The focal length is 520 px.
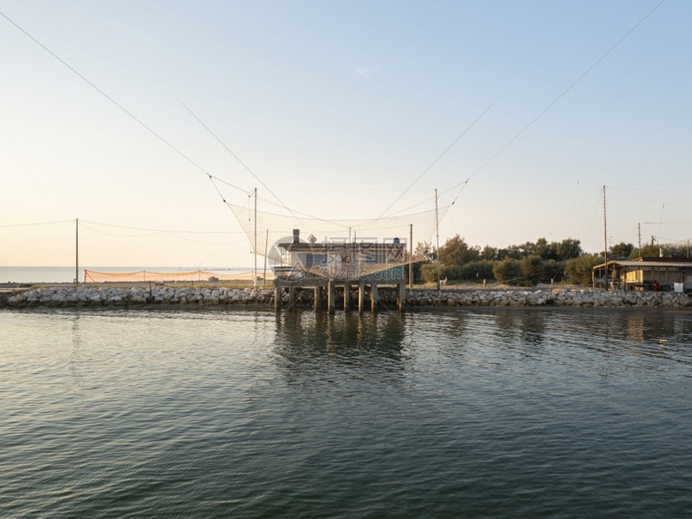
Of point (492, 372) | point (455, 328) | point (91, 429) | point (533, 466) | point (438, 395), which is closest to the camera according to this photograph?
point (533, 466)

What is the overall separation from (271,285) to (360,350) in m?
36.4

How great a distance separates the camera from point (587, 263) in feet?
212

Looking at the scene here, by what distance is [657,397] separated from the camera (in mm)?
15253

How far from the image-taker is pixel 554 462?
10.0 meters

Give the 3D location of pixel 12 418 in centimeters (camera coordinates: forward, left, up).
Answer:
(1241, 803, -382)

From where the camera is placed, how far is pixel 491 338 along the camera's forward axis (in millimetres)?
27921

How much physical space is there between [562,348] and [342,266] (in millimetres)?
21723

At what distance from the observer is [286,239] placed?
151 ft

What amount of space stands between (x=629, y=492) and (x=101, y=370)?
16.5 m

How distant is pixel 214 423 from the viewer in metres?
12.1

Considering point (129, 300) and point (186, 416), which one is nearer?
point (186, 416)

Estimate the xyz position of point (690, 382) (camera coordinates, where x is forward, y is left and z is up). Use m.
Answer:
(17.21, -11.26, -4.03)

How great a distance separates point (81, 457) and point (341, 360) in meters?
11.8

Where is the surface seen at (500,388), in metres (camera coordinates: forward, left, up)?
(16.14, -4.76, -3.97)

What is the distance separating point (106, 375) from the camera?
1748cm

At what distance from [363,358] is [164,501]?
13737 mm

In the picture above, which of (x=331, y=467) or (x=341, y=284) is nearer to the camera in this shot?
(x=331, y=467)

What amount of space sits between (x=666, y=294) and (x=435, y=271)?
1040 inches

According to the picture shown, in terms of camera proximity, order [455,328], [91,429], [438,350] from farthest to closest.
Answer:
[455,328]
[438,350]
[91,429]

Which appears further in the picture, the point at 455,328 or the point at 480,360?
the point at 455,328

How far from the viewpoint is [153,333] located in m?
28.9

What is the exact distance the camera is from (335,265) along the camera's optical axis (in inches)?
1713
